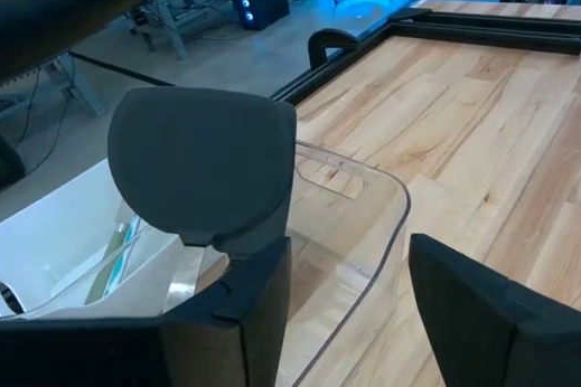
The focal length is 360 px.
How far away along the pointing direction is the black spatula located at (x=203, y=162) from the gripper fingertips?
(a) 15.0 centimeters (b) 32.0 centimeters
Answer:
(a)
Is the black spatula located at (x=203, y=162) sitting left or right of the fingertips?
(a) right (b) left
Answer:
(b)
